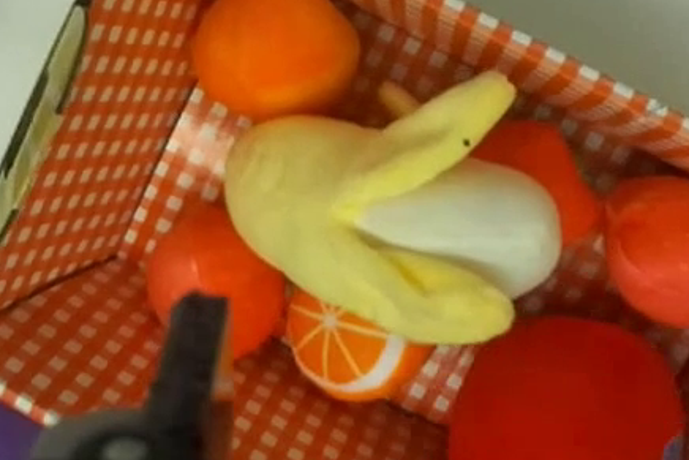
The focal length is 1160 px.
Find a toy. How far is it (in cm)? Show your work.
Location: (564, 440)
Endpoints: (449, 427), (680, 452)
Apparent size = sqrt((680 - 449)^2 + (452 - 427)^2) = 232 px
Real size: about 7.9 cm
Distance = focal length * real size / apparent size = 1160 * 7.9 / 232 = 39.5 cm
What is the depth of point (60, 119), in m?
0.353
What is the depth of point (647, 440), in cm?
39.5
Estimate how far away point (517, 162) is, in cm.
37.0
